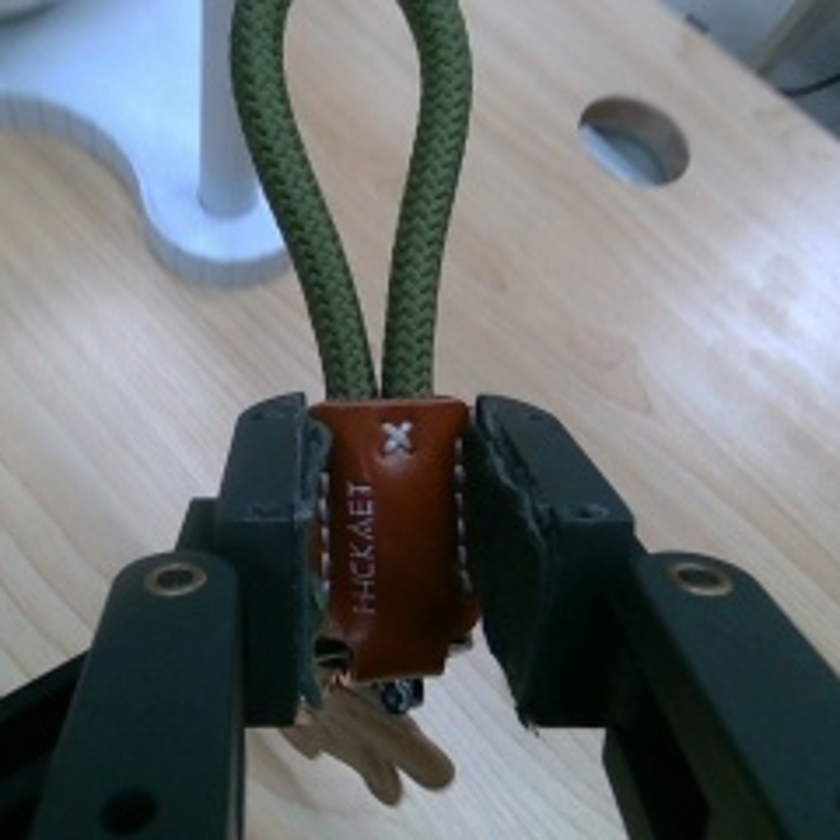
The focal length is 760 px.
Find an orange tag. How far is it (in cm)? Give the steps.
Position in the image: (386, 547)
Edge pixels: (385, 400), (400, 676)
Size in the image = √((400 - 385)² + (676 - 400)²) = 276 px
Real size ≈ 3.4 cm
Depth = focal length × real size / size in the image = 760 × 3.4 / 276 = 9.4 cm
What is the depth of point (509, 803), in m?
0.206
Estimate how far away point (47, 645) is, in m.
0.204
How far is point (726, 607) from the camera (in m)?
0.066
